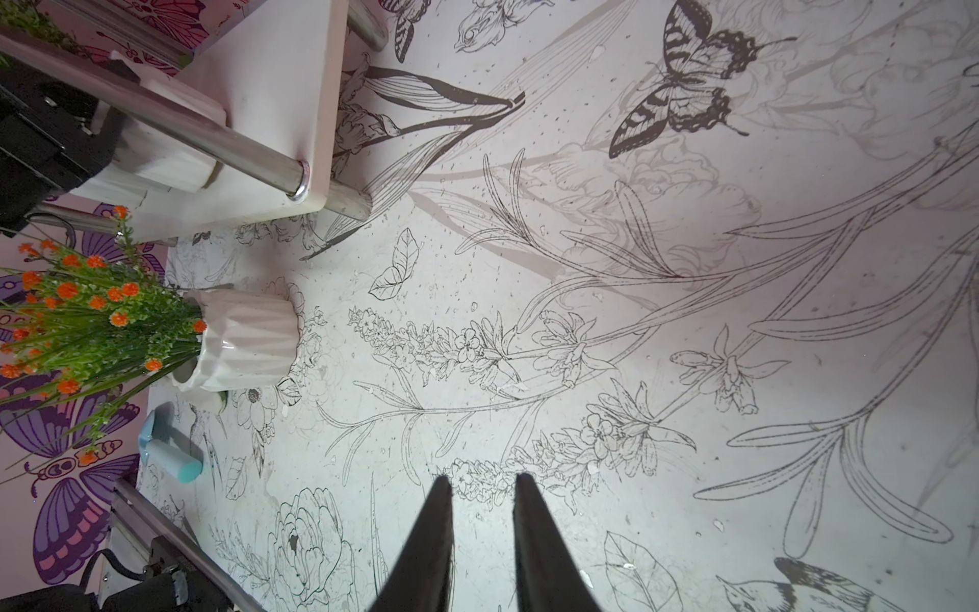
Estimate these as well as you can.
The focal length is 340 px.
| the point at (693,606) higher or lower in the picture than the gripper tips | lower |
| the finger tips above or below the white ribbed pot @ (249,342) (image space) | below |
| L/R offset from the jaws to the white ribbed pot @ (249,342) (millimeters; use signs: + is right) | -214 |
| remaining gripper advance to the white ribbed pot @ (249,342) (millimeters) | 202 |
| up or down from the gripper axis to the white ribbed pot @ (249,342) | down |
